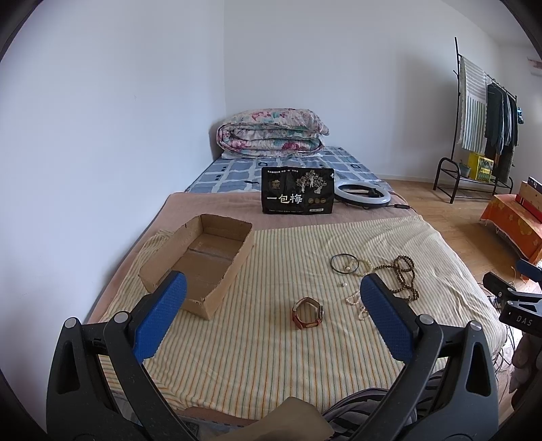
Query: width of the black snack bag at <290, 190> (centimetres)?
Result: Around 14.9 cm, I'd say.
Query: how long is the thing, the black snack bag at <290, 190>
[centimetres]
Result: Estimated 23.5 cm.
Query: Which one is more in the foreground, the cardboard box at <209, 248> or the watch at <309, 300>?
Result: That's the watch.
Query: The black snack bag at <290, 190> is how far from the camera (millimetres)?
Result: Estimated at 660 mm.
